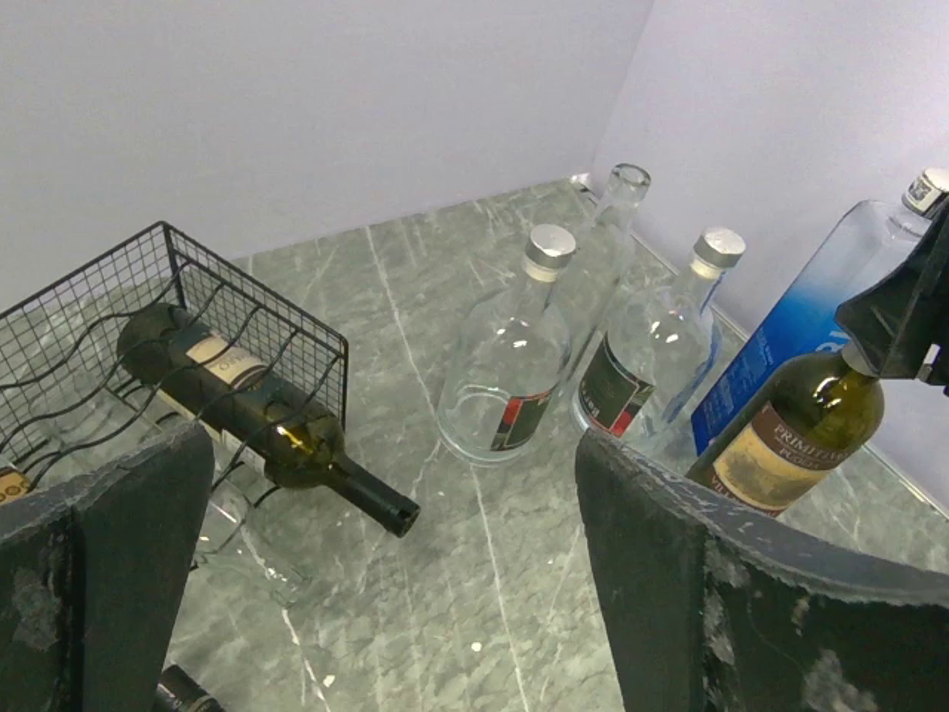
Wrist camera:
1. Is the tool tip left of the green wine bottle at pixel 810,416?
yes
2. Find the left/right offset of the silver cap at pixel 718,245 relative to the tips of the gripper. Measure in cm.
22.3 to the right
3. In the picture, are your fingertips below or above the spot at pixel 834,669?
above
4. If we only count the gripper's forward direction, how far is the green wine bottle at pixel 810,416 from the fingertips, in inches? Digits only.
6.5
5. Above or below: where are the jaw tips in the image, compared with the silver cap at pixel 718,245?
below
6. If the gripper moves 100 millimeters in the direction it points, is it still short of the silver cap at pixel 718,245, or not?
yes
